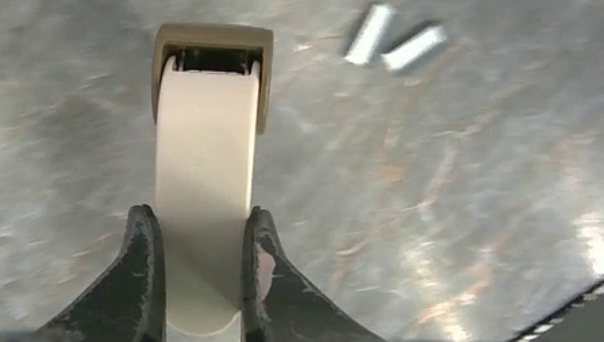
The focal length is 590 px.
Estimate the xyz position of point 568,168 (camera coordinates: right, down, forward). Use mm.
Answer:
(135, -2, 322)

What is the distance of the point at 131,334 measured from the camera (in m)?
0.072

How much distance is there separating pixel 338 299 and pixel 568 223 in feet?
0.437

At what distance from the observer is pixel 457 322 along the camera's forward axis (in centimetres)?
33.2

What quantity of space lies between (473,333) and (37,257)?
0.770ft

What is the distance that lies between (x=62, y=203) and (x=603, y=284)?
0.303m

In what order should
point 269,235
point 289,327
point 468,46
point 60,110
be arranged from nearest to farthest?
point 289,327, point 269,235, point 60,110, point 468,46

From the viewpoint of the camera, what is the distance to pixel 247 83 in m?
0.128

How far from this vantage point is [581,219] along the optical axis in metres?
0.338

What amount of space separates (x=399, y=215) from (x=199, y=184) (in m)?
0.181

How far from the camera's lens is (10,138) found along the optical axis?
215 mm

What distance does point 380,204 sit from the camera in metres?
0.288

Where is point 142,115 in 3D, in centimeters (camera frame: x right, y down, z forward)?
(-6.5, -2.3, 23.2)

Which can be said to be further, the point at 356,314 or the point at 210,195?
the point at 356,314

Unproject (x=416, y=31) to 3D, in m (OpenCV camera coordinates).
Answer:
(0.049, -0.061, 0.263)

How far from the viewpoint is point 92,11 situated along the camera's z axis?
0.211 metres

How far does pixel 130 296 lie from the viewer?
87mm

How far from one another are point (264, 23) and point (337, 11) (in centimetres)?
3.2

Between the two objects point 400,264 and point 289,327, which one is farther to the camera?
point 400,264

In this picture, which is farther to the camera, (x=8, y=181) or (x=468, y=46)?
(x=468, y=46)

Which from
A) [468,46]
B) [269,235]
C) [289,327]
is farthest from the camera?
[468,46]

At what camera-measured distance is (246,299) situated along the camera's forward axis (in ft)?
0.292

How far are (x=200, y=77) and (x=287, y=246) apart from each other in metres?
0.162
